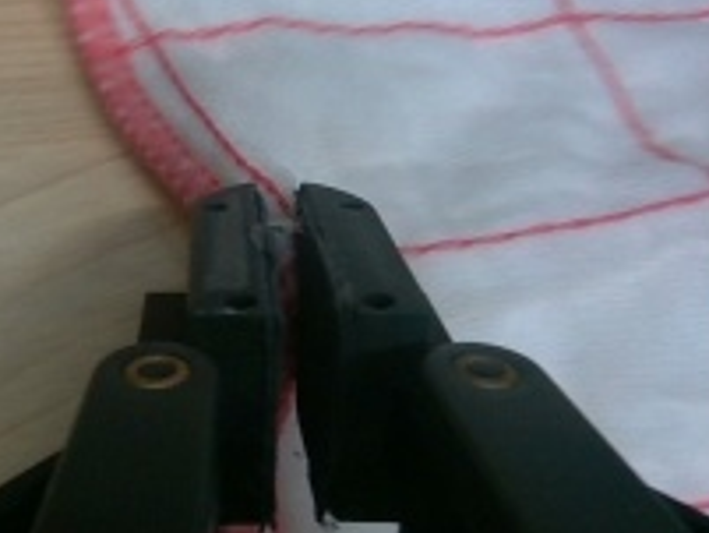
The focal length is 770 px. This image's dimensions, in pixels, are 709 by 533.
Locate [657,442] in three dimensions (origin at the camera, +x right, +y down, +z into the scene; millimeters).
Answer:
(42, 25, 121)

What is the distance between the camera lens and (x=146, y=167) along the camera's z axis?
11.7 cm

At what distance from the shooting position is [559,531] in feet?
0.18

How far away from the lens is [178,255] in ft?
0.38

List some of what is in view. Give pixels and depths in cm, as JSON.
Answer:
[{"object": "cloth", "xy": [601, 15], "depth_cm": 16.7}]

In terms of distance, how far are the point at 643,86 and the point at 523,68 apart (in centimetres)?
2.6

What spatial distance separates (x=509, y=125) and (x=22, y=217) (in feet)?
0.29

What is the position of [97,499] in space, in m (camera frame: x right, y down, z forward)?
(-0.018, 0.017, 0.053)

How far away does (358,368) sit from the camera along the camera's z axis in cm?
7.7

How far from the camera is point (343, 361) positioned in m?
0.08

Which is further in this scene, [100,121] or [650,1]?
[650,1]

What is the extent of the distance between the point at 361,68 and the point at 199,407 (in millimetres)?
91

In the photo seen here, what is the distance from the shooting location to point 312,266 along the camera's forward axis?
9.0 centimetres

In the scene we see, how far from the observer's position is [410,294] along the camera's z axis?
80 millimetres

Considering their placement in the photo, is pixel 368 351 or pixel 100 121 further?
pixel 100 121

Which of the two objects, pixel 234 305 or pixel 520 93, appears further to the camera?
pixel 520 93

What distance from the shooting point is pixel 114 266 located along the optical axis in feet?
0.36
